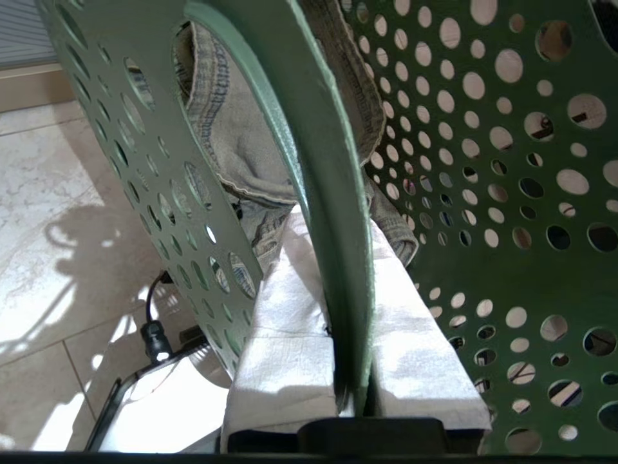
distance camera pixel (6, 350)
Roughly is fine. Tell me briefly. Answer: Pixel (6, 350) has a depth from the camera of 60 cm.
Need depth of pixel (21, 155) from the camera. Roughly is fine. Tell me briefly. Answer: From where the picture was taken, pixel (21, 155) is about 65 cm away.
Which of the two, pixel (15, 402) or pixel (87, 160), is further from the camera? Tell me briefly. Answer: From the camera's viewpoint, the farther of pixel (15, 402) and pixel (87, 160) is pixel (87, 160).
